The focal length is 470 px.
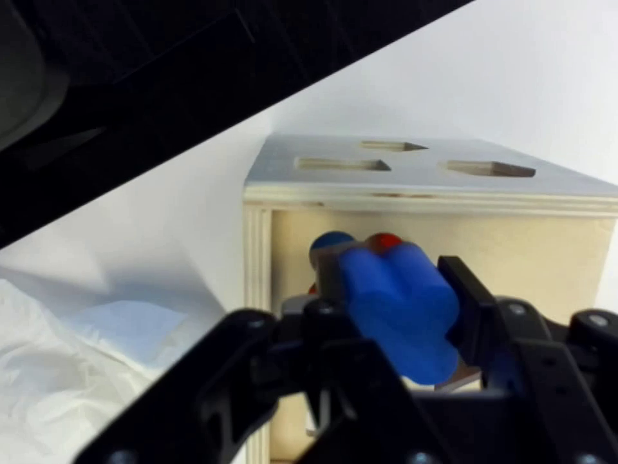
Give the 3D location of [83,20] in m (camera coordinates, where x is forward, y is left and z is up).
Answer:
(0.992, 0.476, 0.447)

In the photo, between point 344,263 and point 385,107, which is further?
point 385,107

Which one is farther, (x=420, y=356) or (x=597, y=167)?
(x=597, y=167)

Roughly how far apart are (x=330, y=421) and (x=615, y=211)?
136 millimetres

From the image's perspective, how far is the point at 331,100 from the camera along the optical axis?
29.9 centimetres

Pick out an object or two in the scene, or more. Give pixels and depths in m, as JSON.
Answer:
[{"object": "blue block", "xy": [411, 325], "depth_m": 0.146}]

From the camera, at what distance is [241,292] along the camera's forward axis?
0.337 meters

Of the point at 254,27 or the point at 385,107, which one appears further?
the point at 254,27

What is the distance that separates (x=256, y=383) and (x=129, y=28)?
106.4cm

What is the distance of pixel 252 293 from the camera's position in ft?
0.579

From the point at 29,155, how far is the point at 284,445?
3.475 ft

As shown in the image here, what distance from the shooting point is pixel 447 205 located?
0.169m

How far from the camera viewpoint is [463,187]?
16.9 centimetres

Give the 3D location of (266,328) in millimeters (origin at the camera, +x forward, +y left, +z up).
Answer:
(115, 10, -24)

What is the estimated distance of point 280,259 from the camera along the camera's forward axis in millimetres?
182

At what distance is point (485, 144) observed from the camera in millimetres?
293

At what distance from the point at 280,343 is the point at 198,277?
0.225 metres

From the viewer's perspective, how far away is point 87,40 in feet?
3.297
